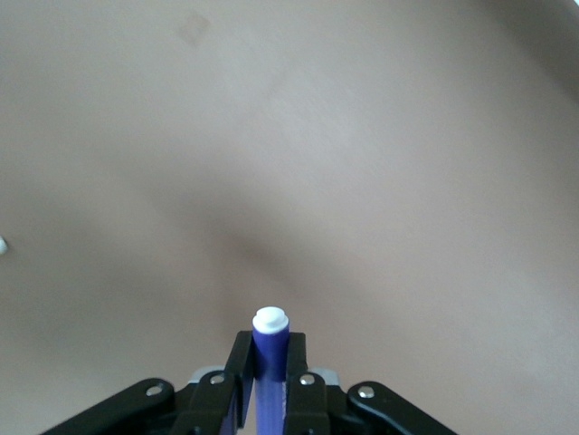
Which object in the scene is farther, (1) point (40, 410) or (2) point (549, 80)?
(1) point (40, 410)

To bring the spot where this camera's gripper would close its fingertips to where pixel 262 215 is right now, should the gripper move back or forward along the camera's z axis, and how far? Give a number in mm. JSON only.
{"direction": "forward", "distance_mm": 207}

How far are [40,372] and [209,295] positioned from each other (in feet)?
0.732

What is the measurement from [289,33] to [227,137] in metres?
0.116

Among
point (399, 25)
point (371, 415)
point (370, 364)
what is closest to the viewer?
point (371, 415)

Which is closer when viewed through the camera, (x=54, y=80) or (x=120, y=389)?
(x=54, y=80)

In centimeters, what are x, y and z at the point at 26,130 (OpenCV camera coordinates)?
(-26.7, -9.1, 35.0)

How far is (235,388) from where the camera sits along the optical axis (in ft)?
0.392

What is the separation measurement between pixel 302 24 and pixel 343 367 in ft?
1.215

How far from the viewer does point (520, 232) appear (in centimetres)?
37.9

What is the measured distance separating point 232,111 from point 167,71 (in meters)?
0.073

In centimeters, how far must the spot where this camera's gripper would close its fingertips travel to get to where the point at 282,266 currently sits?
22.0

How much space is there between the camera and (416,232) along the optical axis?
0.378m

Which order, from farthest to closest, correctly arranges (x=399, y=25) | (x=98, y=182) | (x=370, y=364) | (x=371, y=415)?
(x=370, y=364)
(x=98, y=182)
(x=399, y=25)
(x=371, y=415)

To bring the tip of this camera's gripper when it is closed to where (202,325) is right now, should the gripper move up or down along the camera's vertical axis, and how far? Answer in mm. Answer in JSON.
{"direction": "down", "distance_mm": 56}

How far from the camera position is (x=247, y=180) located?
1.194 feet

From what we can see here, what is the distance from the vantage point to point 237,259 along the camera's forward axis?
381mm

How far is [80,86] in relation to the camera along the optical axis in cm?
34.2

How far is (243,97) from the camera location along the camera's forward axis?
1.139ft

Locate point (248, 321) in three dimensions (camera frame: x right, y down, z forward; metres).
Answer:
(-0.050, 0.112, 0.395)

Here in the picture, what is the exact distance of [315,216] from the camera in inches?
14.68

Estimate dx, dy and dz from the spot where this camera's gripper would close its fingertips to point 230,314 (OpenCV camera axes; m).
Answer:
(-0.059, 0.041, 0.229)

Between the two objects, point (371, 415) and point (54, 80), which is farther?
point (54, 80)

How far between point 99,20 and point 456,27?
0.342 meters

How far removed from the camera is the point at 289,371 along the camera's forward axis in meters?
0.127

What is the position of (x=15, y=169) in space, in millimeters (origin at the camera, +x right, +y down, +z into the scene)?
(-284, -54, 357)

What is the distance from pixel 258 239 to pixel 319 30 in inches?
8.53
